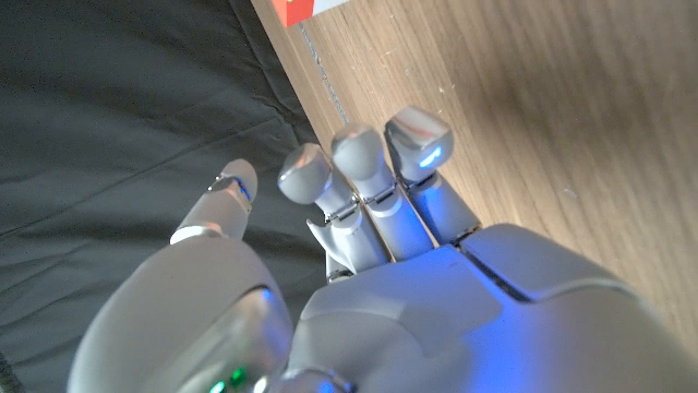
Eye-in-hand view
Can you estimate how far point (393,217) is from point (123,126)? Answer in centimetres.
73.7 centimetres
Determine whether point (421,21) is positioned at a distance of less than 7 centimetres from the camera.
Nope
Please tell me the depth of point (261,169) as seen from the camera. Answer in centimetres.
64.6 centimetres
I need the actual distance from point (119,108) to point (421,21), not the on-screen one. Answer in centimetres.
70.8 centimetres
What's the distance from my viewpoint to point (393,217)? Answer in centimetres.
9.5 centimetres
